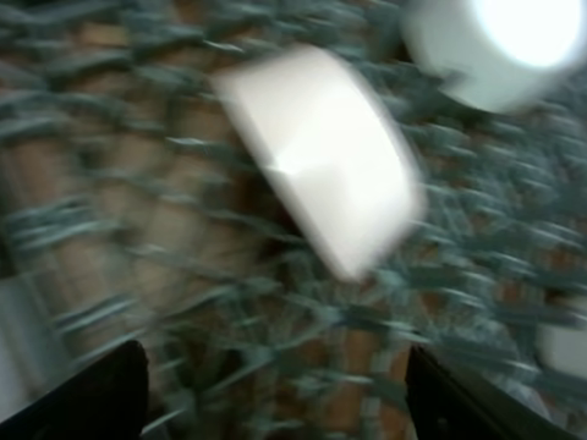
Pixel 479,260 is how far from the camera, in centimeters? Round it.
About 30 cm.
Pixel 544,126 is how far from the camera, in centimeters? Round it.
About 33 cm.
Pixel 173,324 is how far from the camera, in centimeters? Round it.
About 25 cm.
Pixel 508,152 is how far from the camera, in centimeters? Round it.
About 32 cm.
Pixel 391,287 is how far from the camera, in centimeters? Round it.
About 28 cm.
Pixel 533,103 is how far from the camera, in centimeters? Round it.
About 33 cm.
